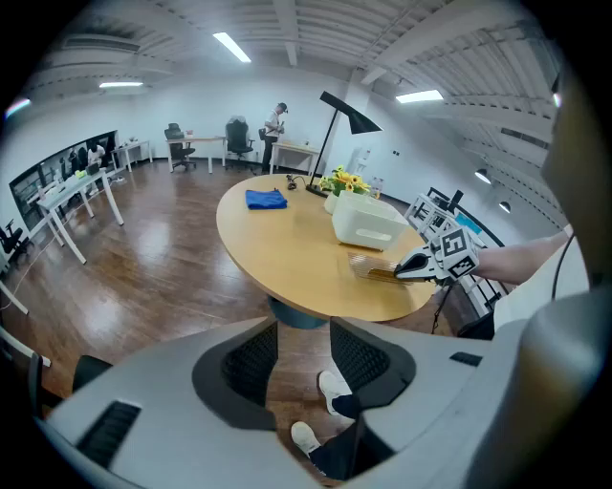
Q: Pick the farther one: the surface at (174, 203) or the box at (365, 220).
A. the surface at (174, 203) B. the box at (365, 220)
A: A
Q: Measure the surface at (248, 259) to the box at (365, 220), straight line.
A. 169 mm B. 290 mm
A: B
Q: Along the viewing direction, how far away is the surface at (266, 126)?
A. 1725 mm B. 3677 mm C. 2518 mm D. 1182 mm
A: C
